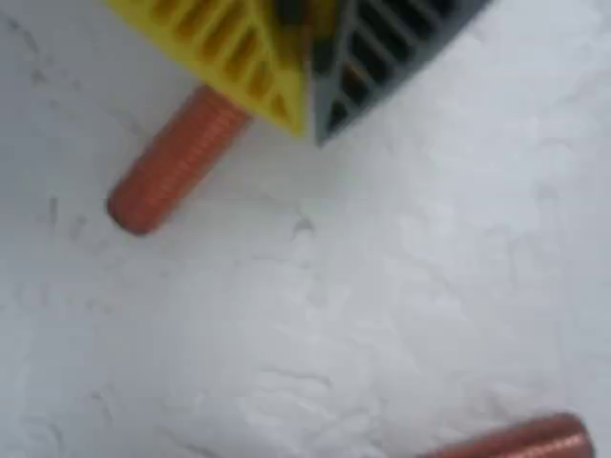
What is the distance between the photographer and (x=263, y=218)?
14.9cm

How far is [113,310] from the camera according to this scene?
15.0 centimetres

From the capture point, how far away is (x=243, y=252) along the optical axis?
14.9 centimetres

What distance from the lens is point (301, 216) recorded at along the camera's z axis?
0.486 feet

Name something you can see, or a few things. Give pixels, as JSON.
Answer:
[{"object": "bolt", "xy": [177, 162]}]

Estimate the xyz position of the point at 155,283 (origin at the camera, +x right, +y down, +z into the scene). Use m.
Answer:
(-0.052, 0.019, 0.150)

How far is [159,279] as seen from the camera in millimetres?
150

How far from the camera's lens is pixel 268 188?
14.9 cm

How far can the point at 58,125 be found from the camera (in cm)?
14.5

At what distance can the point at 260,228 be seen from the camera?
0.489ft
